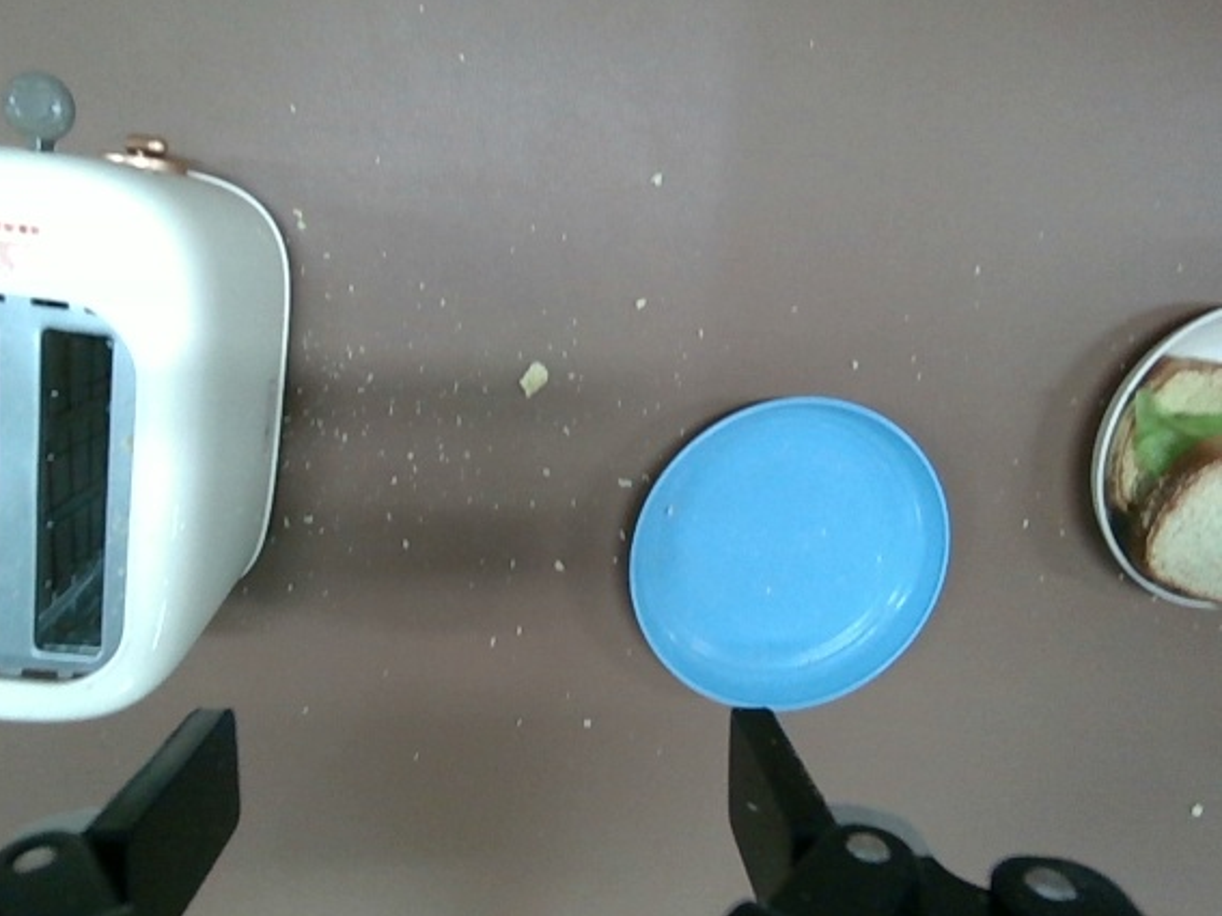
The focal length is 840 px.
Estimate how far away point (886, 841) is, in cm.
10.4
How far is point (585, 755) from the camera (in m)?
0.54
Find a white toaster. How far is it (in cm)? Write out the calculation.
Position in the image: (65, 324)
Edges: (65, 156), (65, 718)
Span in the image = 718 − 156 = 562 px
True span ≈ 21.5 cm
Depth = focal length × true span / span in the image = 840 × 21.5 / 562 = 32.1 cm
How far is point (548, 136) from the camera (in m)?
0.46
